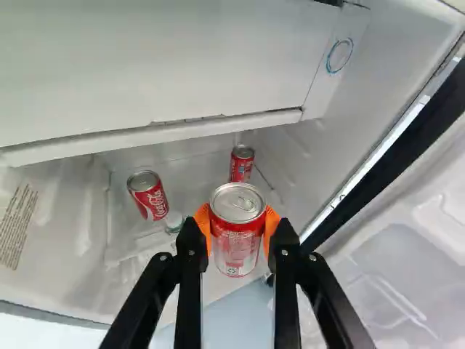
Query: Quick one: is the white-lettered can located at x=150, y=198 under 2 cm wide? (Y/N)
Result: N
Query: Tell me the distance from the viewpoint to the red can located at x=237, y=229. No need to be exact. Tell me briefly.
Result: Estimated at 16 cm.
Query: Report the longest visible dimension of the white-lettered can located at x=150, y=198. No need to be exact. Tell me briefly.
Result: 11 cm, roughly.
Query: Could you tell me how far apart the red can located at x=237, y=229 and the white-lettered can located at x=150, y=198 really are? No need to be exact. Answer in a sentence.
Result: They're about 23 cm apart.
